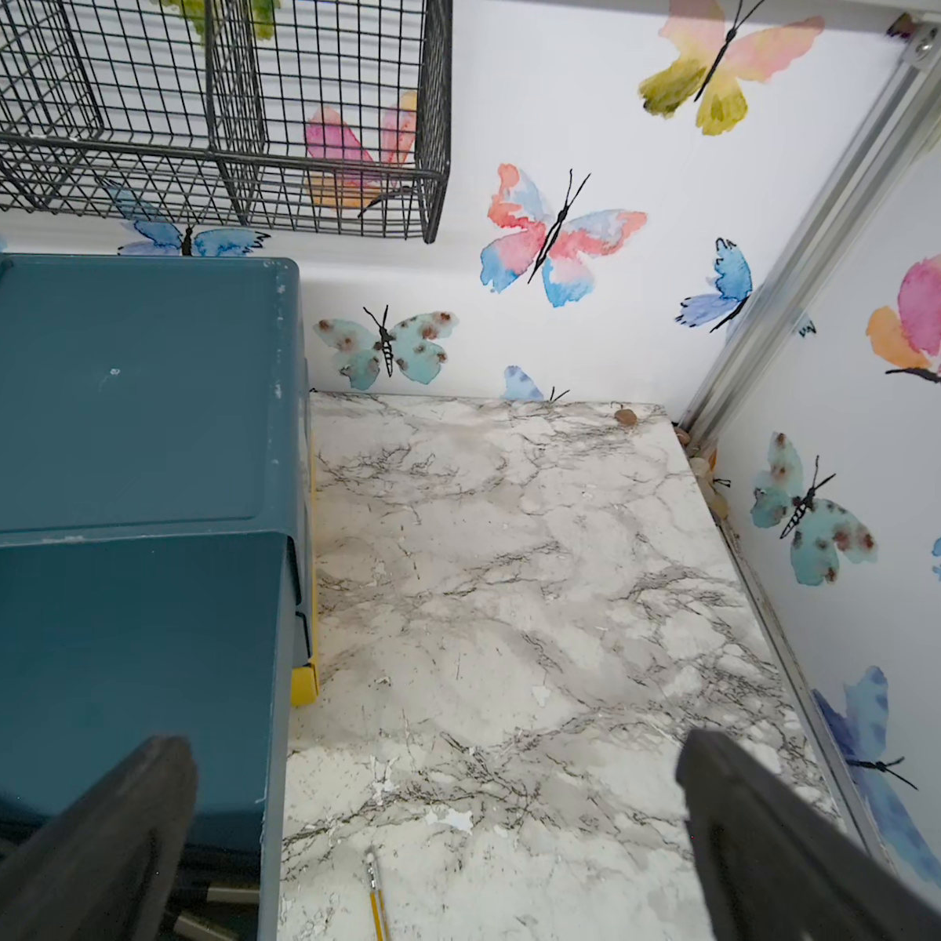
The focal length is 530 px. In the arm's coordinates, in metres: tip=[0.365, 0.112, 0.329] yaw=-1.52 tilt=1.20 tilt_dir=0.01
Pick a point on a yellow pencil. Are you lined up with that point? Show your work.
Yellow pencil: pixel (378, 896)
Going straight down, the gripper lands at: (376, 915)
Gap right in the picture ≈ 0.000 m
Gap up in the picture ≈ 0.009 m
Picture right, in the arm's axes = (cos(yaw), sin(yaw)) = (cos(-1.52), sin(-1.52)) = (0.051, -0.999)
Picture up, in the arm's axes = (-sin(yaw), cos(yaw)) = (0.999, 0.051)
Move = gap right × picture right + gap up × picture up = 0.000 × (0.051, -0.999) + 0.009 × (0.999, 0.051) = (0.009, 0.000) m
Target = tip + move = (0.365, 0.112) + (0.009, 0.000) = (0.374, 0.112) m
Distance to move = √(0.009² + 0.000²) = 0.009 m
Lined up (within 0.02 m)? 0.009 < 0.02, so yes
